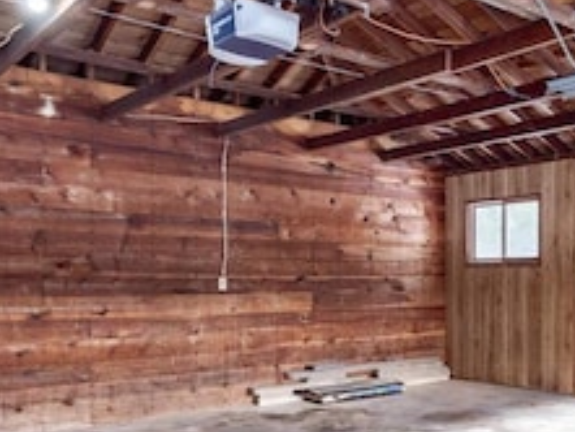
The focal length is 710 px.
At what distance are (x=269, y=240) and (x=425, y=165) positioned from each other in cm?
242

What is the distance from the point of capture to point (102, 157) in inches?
290

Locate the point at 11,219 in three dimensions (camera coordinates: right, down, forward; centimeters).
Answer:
(-221, 8, 697)

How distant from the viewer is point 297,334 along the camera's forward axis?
817cm

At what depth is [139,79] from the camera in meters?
7.69

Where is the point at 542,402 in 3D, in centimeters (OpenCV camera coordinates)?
(269, 198, 710)

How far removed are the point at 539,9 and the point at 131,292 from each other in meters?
4.81

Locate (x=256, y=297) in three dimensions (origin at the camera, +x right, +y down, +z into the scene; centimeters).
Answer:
(-28, 89, 797)

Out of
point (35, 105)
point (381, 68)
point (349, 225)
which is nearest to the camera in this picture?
point (381, 68)

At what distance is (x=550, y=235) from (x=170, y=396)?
4440 millimetres

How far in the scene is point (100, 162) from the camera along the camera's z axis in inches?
289

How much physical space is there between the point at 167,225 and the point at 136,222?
28 cm

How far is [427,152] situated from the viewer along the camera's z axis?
8.29 meters

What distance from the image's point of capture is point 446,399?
296 inches

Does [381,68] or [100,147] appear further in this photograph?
[100,147]

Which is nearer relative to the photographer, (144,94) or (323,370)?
(144,94)

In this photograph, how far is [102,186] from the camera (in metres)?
7.34

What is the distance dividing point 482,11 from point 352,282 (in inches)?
158

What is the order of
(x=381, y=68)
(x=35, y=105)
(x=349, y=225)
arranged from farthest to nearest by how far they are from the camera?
(x=349, y=225) > (x=35, y=105) > (x=381, y=68)

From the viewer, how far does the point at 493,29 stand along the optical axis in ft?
18.1

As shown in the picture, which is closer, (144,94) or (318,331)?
(144,94)

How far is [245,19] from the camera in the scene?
147 inches

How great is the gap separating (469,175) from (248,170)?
2.88 meters
